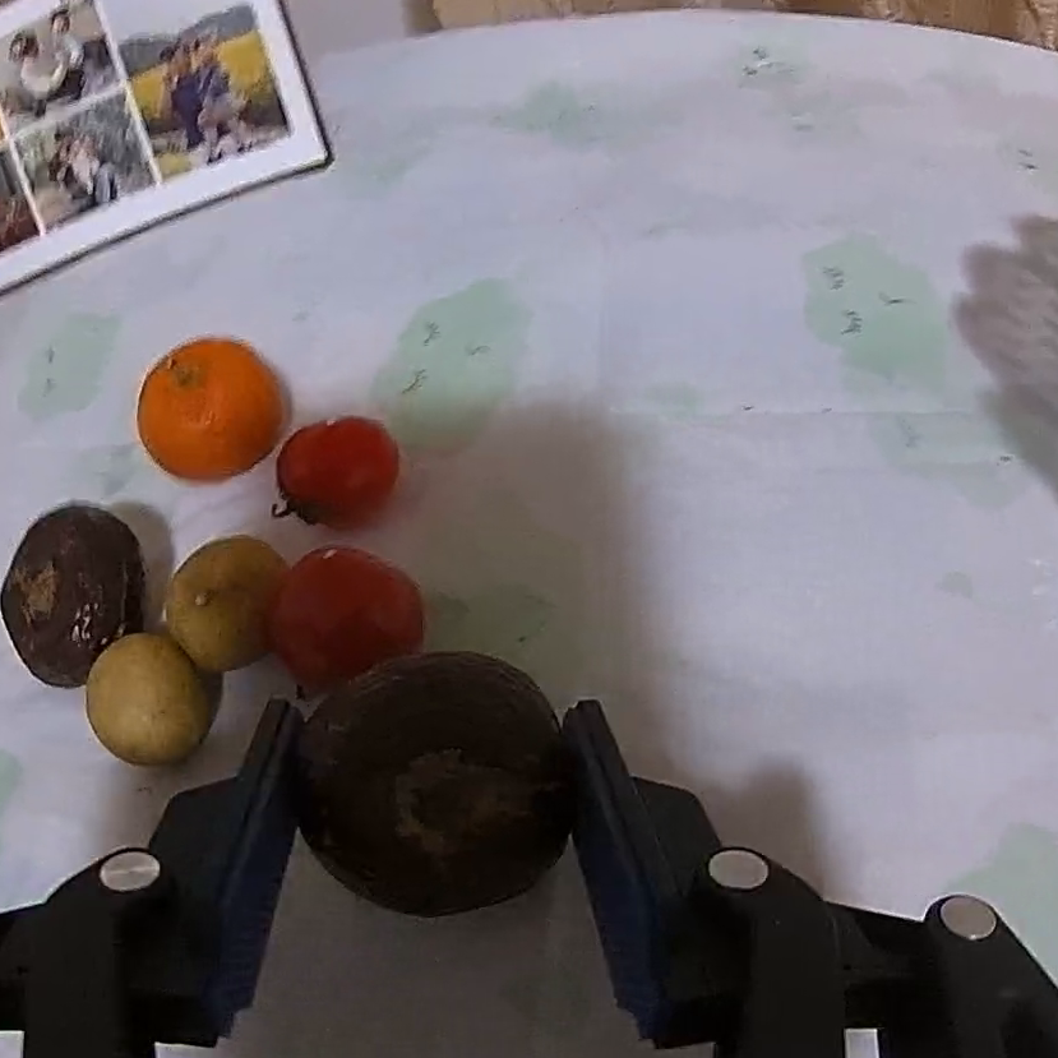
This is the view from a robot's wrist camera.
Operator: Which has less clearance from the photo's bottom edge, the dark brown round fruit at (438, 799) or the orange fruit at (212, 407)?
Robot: the dark brown round fruit
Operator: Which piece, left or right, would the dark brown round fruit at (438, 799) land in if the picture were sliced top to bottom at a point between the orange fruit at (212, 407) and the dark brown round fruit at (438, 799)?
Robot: right
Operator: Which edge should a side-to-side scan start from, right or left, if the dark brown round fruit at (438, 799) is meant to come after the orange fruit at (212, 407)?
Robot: left
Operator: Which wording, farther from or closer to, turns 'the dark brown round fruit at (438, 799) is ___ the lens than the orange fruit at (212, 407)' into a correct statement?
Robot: closer to
